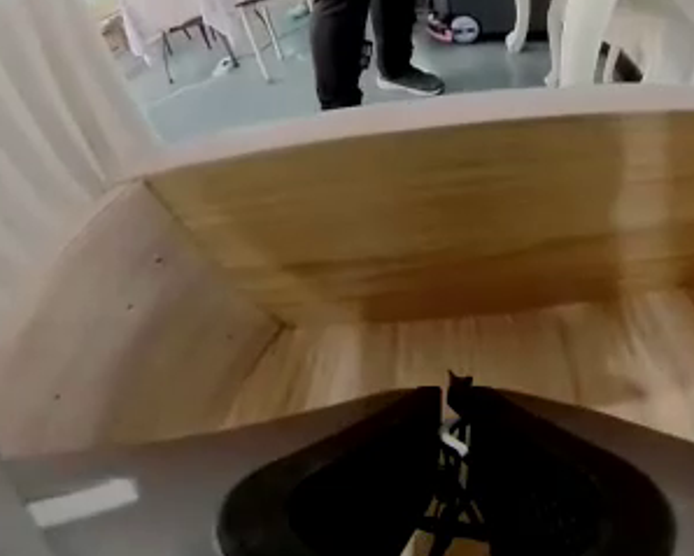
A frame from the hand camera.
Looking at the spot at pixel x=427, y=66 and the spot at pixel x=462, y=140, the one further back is the spot at pixel x=427, y=66.
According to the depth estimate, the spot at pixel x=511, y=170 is 8.2 cm from the camera.
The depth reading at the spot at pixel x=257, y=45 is 164.7 cm.
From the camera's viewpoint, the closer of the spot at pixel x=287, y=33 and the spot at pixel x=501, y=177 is the spot at pixel x=501, y=177.
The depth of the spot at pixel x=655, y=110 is 5.7 cm.
